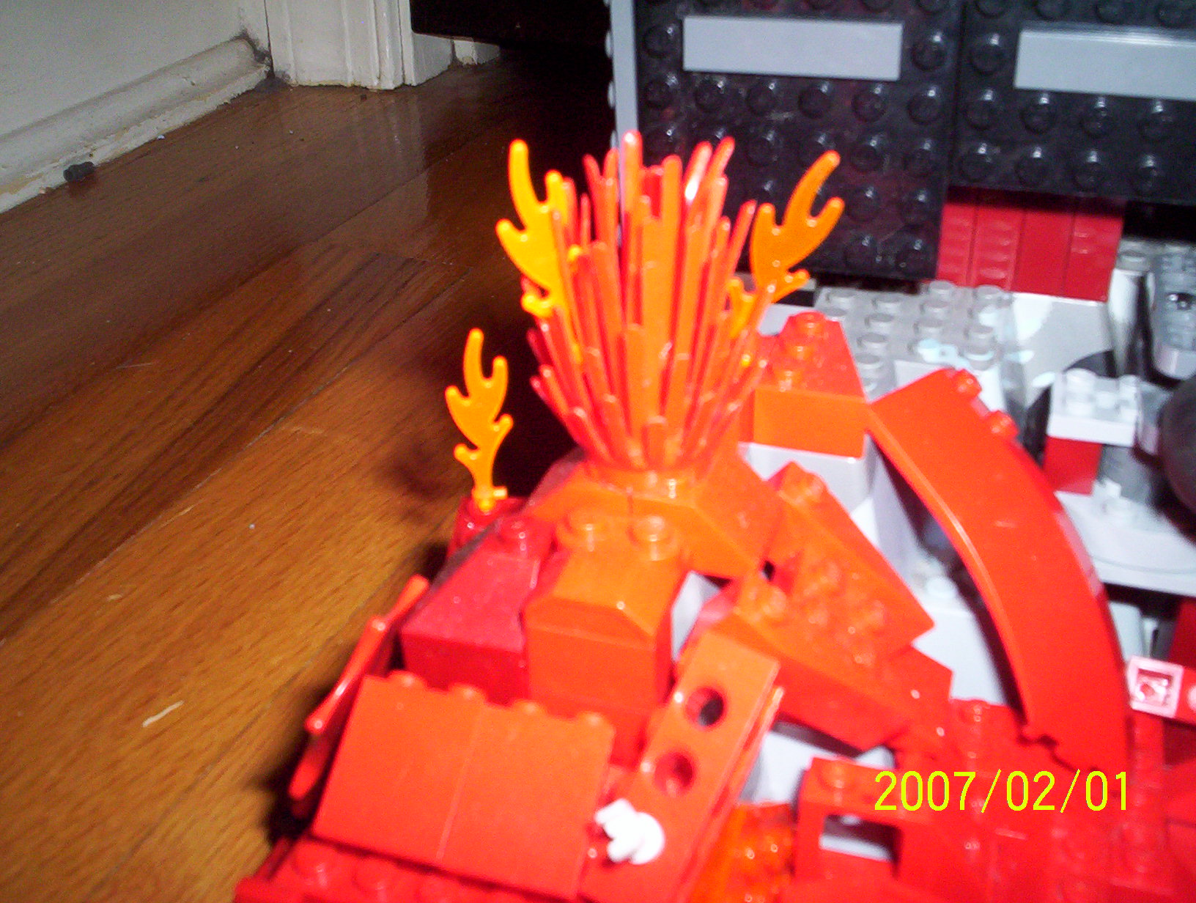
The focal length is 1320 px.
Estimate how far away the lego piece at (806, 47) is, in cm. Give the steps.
Edge pixels: (682, 41), (901, 52)
Actual size ≈ 3.2 cm
Size in the image = √((901 - 682)² + (52 - 41)²) = 219 px
Depth = focal length · actual size / size in the image = 1320 · 3.2 / 219 = 19.3 cm
